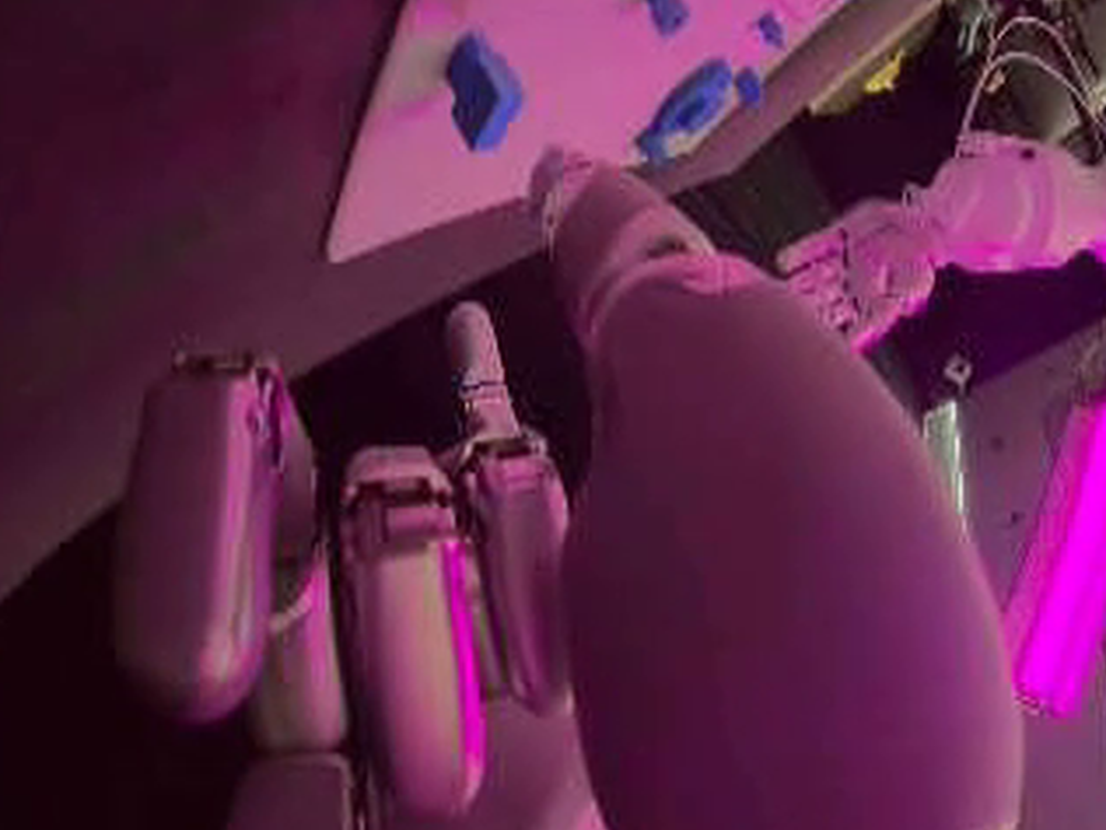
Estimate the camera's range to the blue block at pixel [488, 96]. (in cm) 12.9 cm
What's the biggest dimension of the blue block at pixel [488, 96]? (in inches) 1.2 in
